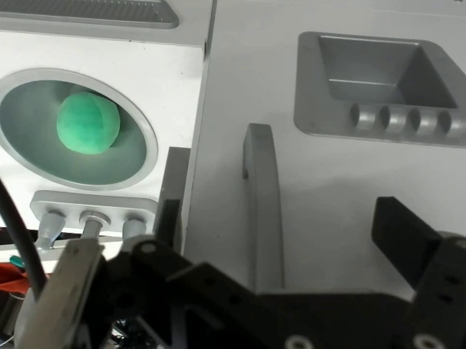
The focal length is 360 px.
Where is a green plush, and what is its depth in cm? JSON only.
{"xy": [89, 118], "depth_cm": 35.2}
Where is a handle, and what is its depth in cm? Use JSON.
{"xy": [259, 173], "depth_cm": 16.4}
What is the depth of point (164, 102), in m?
0.31
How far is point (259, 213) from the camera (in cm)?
15.1
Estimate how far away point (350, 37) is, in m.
0.28
